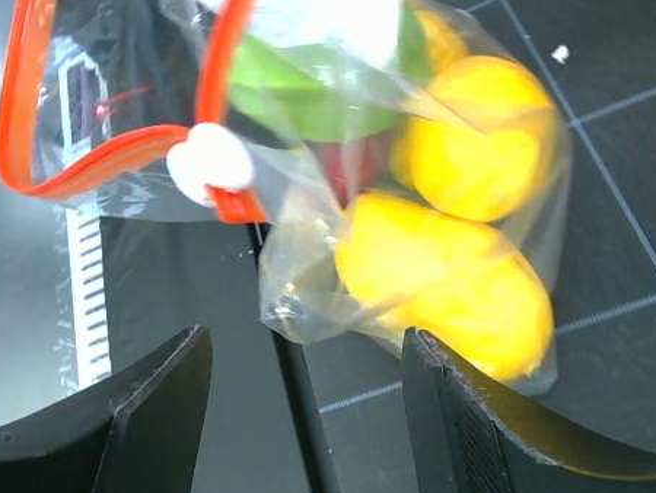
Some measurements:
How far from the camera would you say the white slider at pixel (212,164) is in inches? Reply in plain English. Approximately 6.5 in.
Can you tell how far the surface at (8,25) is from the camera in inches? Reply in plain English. Approximately 20.3 in.
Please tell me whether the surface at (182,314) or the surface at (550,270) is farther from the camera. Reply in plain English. The surface at (182,314) is farther.
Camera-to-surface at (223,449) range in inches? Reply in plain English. 11.6 in or so.
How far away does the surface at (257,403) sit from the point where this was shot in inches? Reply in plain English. It's roughly 11.8 in from the lens.
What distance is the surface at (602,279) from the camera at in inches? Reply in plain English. Depth: 10.9 in.
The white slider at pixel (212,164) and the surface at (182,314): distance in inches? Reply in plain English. ~7.5 in
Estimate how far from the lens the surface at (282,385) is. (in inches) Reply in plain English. Roughly 11.8 in.
